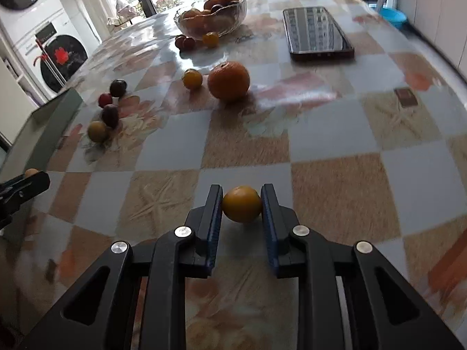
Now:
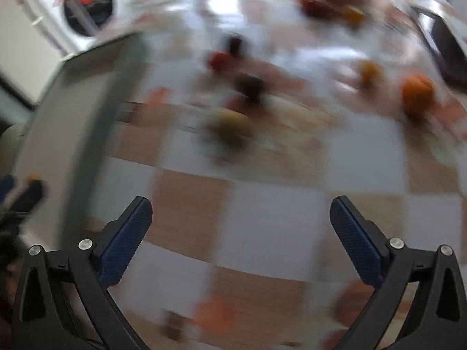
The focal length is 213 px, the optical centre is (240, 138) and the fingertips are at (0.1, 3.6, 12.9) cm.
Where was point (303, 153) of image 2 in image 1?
[129, 150]
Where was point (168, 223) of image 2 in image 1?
[61, 203]
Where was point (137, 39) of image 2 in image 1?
[74, 93]
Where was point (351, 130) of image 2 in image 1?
[165, 127]
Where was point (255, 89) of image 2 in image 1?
[116, 115]
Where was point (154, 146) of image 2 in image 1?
[67, 160]
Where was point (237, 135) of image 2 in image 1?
[104, 145]
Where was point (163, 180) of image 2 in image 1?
[65, 179]
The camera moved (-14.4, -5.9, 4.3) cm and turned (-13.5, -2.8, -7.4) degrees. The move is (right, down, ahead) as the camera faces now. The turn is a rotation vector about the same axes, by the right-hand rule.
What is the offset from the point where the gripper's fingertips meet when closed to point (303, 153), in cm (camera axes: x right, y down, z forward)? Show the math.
Same point in image 1: (129, 150)
Lens distortion: too large to triangulate
Depth by eye ≈ 14.9 cm
Right of the camera ≈ 4.6 cm
Down from the camera ≈ 1.1 cm
From the fingertips = (right, down, depth) − fingertips = (4.6, 1.1, 14.9) − (0.1, 3.6, 12.9) = (4.5, -2.5, 2.0) cm
Would closing now pinch that exact spot? no
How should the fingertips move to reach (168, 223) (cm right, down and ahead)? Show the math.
Same point in image 1: (61, 203)
Lens distortion: too large to triangulate
Depth by eye ≈ 14.4 cm
Right of the camera ≈ -5.4 cm
Down from the camera ≈ 6.4 cm
From the fingertips = (right, down, depth) − fingertips = (-5.4, 6.4, 14.4) − (0.1, 3.6, 12.9) = (-5.5, 2.8, 1.5) cm
Would closing now pinch that exact spot? no
